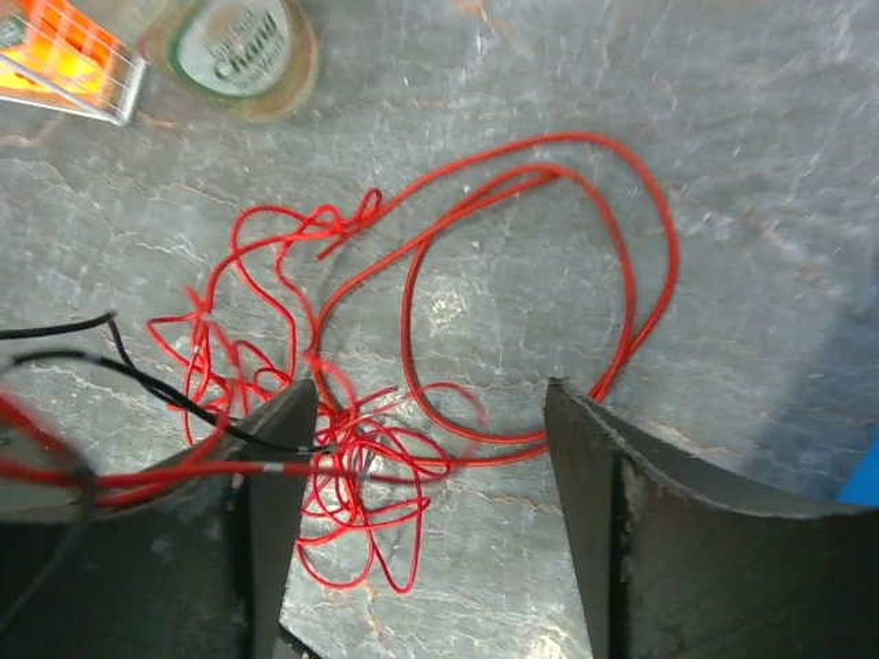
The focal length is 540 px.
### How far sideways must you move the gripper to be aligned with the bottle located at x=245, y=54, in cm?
left by 7.3

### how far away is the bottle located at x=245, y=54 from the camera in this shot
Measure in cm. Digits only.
21.5

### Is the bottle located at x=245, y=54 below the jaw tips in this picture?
no

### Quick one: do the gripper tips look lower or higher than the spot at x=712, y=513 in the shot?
higher

